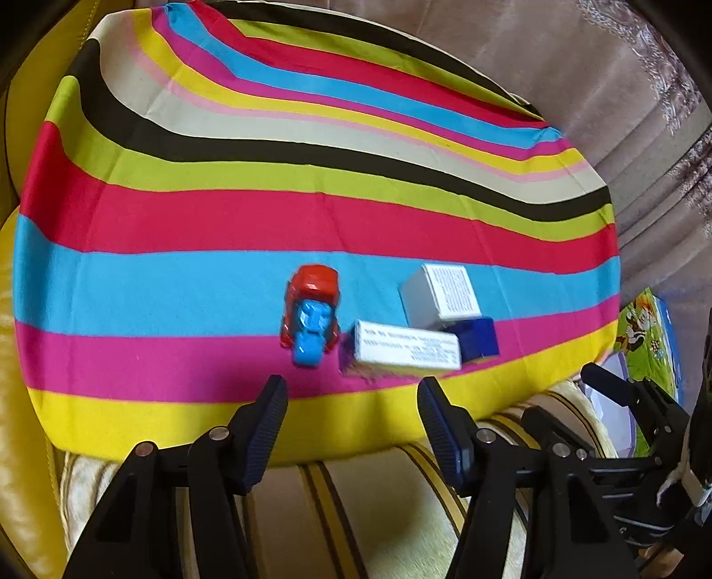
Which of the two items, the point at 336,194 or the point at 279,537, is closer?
the point at 279,537

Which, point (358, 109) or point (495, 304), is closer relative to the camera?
point (495, 304)

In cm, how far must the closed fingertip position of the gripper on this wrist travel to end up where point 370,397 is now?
4.7

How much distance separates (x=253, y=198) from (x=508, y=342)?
0.858 ft

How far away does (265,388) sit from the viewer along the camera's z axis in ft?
0.332

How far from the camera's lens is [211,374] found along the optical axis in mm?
144

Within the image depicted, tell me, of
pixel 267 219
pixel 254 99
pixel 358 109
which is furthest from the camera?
pixel 358 109

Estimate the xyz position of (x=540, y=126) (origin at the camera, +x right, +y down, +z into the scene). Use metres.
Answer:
(0.449, -0.432, 0.431)

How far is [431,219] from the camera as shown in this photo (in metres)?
0.265

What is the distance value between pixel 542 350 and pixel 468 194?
8.46 inches

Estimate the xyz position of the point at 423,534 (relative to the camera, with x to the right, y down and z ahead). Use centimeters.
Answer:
(3.5, 10.8, 9.6)

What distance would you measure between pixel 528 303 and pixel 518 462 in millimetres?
264

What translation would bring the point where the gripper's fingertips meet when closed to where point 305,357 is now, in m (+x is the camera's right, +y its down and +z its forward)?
(-0.024, -0.008, 0.015)

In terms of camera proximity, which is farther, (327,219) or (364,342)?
(327,219)

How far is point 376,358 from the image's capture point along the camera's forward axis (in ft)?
0.479

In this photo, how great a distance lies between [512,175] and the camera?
418 millimetres

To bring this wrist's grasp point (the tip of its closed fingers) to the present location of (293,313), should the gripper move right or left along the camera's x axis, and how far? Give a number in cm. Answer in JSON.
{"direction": "left", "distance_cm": 3.2}

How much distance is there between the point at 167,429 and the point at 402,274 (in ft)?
0.659

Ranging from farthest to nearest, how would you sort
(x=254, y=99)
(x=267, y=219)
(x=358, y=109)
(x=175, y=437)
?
(x=358, y=109) → (x=254, y=99) → (x=267, y=219) → (x=175, y=437)

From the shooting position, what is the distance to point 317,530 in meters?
0.094

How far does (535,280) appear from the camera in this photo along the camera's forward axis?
0.296 metres

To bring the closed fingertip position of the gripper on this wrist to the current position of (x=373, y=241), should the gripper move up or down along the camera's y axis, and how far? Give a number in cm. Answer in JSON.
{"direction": "up", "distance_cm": 9.0}

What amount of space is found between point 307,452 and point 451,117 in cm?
57.9

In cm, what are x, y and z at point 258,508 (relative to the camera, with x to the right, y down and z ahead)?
(-4.3, 9.3, 9.9)

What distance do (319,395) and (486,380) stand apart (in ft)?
0.459

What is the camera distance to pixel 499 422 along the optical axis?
0.178m

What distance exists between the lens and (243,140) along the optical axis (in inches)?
9.02
